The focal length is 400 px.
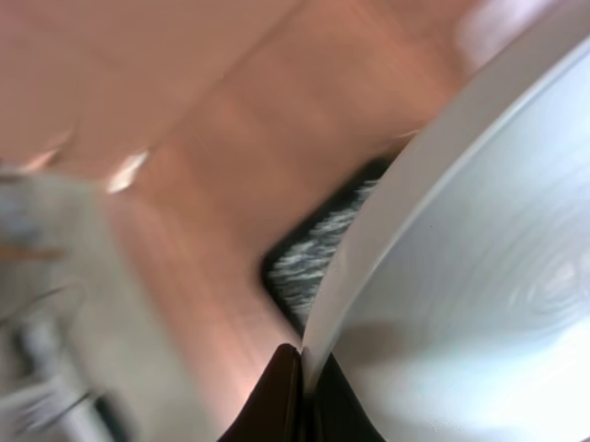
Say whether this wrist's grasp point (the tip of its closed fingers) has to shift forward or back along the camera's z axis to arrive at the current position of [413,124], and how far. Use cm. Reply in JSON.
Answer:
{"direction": "forward", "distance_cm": 30.7}

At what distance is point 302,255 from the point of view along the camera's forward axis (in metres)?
0.427

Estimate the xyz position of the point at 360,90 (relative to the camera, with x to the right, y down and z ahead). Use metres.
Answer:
(0.070, -0.140, 0.426)

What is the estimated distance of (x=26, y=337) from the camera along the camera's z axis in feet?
5.300

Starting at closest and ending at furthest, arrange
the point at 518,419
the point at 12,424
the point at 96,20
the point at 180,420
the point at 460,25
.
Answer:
the point at 518,419, the point at 96,20, the point at 460,25, the point at 180,420, the point at 12,424

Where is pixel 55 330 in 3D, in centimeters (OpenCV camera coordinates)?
(-95.1, 43.8, 159.8)

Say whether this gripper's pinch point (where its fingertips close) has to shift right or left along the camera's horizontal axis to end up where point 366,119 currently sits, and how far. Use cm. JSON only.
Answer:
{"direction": "right", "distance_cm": 7.5}

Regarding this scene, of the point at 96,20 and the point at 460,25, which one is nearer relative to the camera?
the point at 96,20

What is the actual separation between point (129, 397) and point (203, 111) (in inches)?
52.23

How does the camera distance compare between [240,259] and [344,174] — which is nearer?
[344,174]

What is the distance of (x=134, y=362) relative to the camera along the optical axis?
1.458 m

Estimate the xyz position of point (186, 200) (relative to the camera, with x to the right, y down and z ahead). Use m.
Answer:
(-0.132, -0.025, 0.490)

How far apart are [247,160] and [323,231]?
126mm

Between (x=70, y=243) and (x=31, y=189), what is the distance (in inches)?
13.32

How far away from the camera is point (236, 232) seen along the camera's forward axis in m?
0.463

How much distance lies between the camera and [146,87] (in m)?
0.433

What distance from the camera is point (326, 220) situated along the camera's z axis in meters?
0.421

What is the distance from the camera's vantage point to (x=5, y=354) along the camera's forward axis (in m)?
1.656

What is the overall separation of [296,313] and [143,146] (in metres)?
0.285

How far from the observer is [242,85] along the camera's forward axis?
1.564 ft

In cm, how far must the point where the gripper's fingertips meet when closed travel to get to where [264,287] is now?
34.7

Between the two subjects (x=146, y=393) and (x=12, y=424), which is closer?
(x=146, y=393)

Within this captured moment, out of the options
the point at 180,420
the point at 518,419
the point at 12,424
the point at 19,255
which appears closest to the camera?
the point at 518,419

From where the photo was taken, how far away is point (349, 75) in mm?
431

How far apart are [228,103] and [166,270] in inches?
8.50

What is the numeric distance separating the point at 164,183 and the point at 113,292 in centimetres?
118.4

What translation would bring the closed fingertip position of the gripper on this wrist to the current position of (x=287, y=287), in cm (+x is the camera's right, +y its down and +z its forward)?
(-1.0, 3.8, 33.4)
